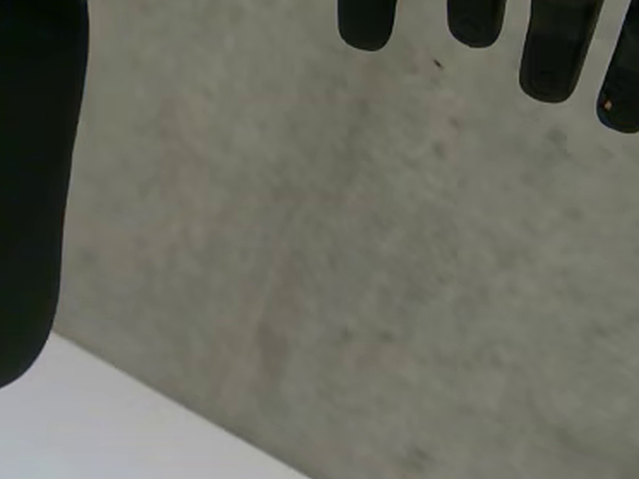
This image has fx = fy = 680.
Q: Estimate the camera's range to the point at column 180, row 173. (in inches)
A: The point at column 180, row 173 is at a depth of 28.5 in.
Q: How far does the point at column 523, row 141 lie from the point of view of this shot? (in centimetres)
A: The point at column 523, row 141 lies at roughly 60.6 cm from the camera.
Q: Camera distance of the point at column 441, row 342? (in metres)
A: Relative to the camera, the point at column 441, row 342 sits at a depth of 0.635 m.
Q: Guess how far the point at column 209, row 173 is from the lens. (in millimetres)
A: The point at column 209, row 173 appears at a camera distance of 713 mm.
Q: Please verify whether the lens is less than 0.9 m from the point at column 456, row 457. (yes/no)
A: Yes.
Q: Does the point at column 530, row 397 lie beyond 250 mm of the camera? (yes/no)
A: Yes.
